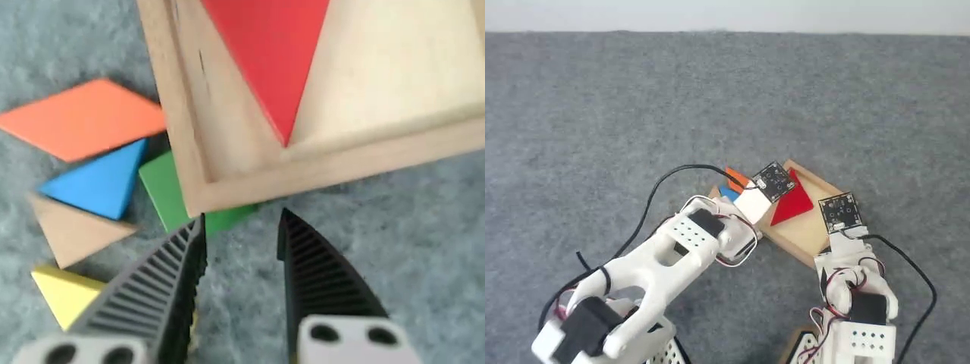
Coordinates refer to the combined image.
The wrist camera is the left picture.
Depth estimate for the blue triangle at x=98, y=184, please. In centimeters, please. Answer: 13.4
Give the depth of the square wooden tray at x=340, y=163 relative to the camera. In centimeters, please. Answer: 11.8
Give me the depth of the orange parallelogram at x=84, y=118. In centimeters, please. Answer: 13.2
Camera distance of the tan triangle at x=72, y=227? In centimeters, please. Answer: 13.9
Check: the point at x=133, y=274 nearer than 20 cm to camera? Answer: yes
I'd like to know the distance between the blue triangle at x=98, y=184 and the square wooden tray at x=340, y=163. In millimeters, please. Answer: 92
